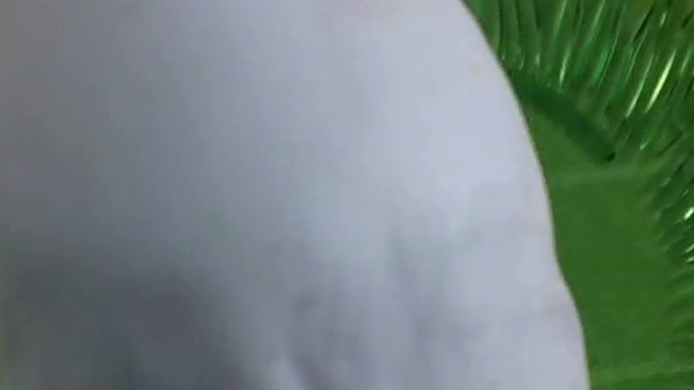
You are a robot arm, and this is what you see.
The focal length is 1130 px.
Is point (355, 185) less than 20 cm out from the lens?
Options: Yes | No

Yes

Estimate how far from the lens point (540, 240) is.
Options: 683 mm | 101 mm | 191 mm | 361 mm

101 mm

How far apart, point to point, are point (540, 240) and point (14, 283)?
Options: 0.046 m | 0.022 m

0.046 m

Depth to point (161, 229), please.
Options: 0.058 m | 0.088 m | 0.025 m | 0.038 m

0.088 m

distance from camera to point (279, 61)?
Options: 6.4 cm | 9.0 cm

9.0 cm

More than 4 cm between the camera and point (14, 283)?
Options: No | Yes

Yes

